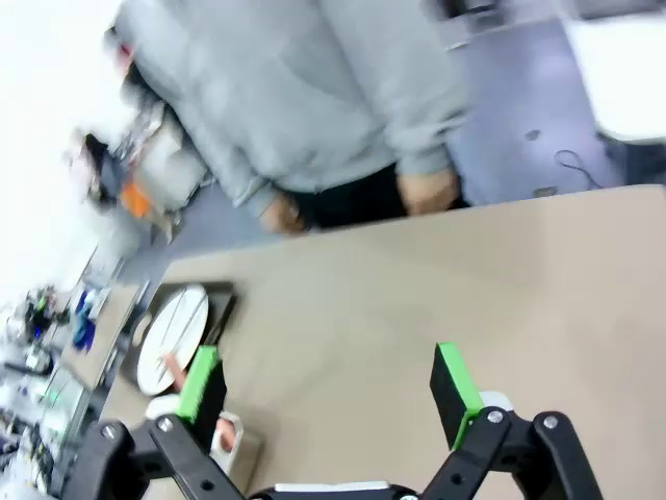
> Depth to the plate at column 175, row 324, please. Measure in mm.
Around 800 millimetres.
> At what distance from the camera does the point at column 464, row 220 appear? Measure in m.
Around 0.506 metres.
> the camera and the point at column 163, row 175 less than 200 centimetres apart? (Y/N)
N.
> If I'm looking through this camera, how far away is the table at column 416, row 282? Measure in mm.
Around 497 millimetres.
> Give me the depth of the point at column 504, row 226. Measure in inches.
Around 18.1 inches.
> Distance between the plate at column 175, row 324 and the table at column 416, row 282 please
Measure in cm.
Around 57.3 centimetres.
